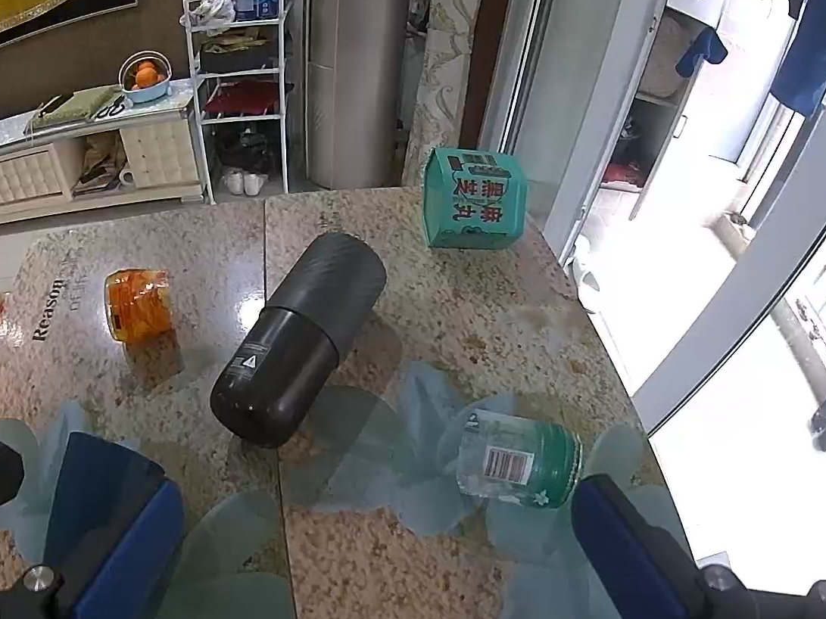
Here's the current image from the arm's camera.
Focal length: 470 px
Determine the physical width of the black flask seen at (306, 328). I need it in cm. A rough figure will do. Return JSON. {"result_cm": 7}
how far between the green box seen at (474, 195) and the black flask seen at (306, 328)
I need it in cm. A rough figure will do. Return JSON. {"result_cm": 22}
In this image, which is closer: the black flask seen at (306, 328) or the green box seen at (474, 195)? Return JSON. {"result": "black flask"}
